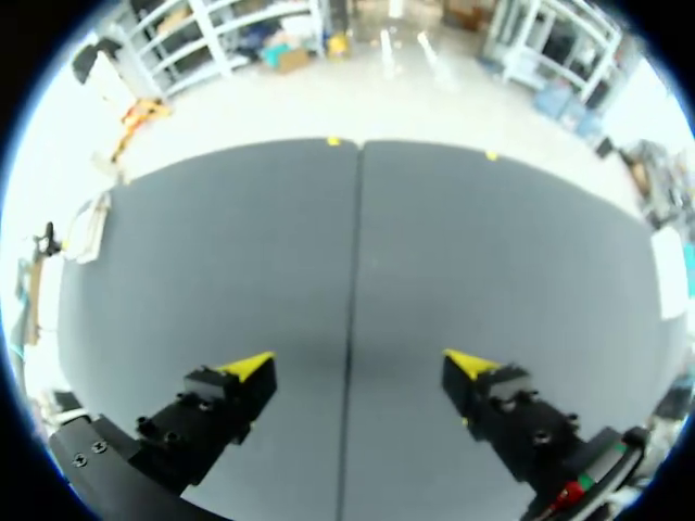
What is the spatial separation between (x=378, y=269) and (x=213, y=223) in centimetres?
25.1

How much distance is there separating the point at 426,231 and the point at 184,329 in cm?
35.9

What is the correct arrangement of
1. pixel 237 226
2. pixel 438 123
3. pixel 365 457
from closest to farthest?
pixel 365 457, pixel 237 226, pixel 438 123

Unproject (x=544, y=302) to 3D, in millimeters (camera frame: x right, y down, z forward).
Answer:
(267, 47, 250)

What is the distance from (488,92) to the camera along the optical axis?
39.9 cm

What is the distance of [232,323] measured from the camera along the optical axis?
0.254 metres

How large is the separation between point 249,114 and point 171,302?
1.350 ft

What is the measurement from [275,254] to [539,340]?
1.230 ft

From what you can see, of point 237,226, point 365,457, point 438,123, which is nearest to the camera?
point 365,457

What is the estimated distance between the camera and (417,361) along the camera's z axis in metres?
0.239

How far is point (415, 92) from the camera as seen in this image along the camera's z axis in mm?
388

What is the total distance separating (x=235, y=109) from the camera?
1.292 feet

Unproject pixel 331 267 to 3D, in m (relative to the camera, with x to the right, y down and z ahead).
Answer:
(-0.031, -0.003, 0.270)

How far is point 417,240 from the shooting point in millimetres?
277

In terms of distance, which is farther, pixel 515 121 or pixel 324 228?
pixel 515 121

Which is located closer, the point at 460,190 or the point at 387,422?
the point at 387,422

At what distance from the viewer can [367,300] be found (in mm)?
259

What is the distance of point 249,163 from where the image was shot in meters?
0.319

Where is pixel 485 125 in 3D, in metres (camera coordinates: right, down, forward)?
(0.275, -0.311, 0.370)

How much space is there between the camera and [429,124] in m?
0.366

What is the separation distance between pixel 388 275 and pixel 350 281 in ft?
0.146

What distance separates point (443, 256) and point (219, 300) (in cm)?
29.1

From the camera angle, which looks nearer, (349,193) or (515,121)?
(349,193)
